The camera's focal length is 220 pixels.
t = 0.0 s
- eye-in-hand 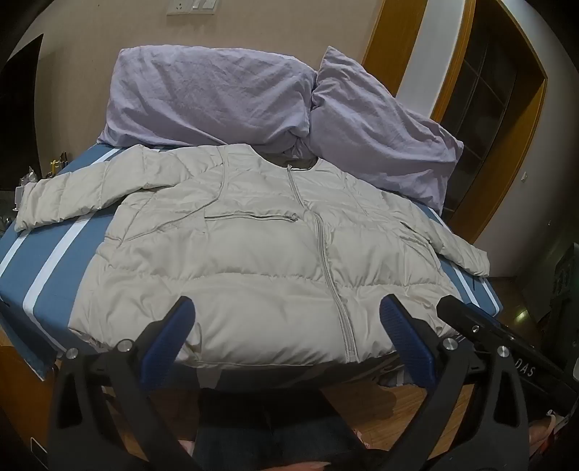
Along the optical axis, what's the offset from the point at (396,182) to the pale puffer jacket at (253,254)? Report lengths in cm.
-40.5 centimeters

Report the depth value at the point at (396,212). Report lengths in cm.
47.2 centimeters

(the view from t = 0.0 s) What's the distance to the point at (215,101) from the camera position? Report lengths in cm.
47.5 centimeters

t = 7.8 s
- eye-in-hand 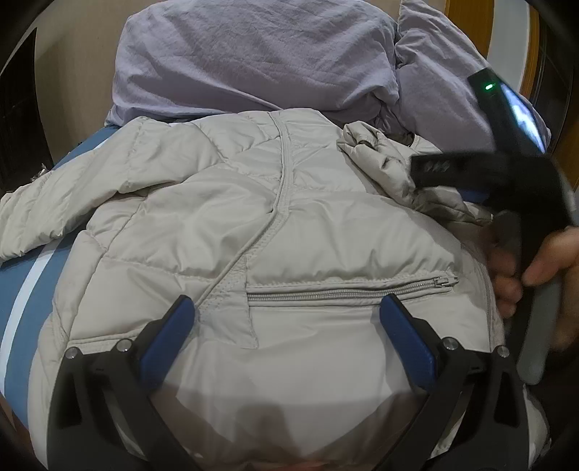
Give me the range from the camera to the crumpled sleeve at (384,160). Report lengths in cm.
18.9 centimeters

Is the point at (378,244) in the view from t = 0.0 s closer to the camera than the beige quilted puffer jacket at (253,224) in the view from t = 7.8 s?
no

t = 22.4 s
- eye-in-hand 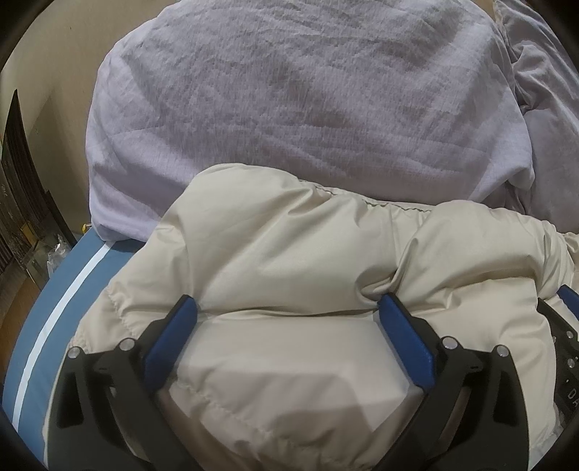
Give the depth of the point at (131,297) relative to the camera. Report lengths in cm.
9.7 centimeters

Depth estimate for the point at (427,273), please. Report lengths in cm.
9.8 centimeters

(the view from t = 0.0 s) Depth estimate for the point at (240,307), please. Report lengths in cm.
18.6 centimeters

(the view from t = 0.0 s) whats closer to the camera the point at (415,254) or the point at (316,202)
the point at (415,254)

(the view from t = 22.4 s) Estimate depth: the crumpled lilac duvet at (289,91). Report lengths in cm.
13.6 centimeters

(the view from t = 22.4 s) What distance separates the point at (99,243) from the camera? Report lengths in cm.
25.1 centimeters

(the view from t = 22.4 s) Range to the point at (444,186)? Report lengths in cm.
14.8 centimeters

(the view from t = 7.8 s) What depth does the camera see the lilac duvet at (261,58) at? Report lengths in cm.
28.8 centimeters

